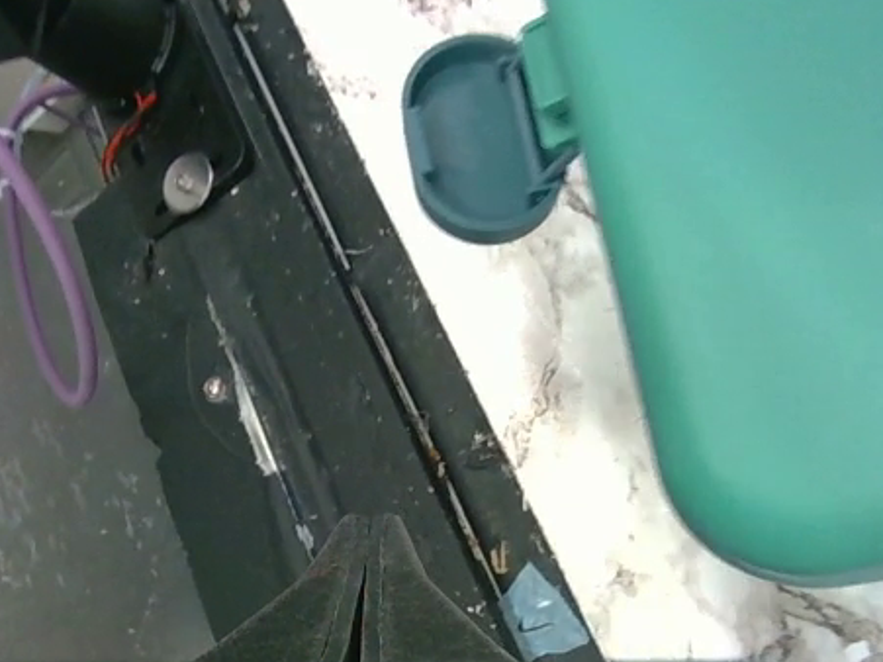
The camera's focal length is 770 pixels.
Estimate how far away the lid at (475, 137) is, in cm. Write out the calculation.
True span ≈ 4.8 cm
Opposite edges: (430, 51), (526, 232)
Span in the image = √((526 − 430)² + (232 − 51)²) = 205 px
Depth = focal length × true span / span in the image = 770 × 4.8 / 205 = 18.0 cm
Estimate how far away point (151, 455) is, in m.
0.37
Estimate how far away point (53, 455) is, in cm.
39.7
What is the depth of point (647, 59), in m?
0.12
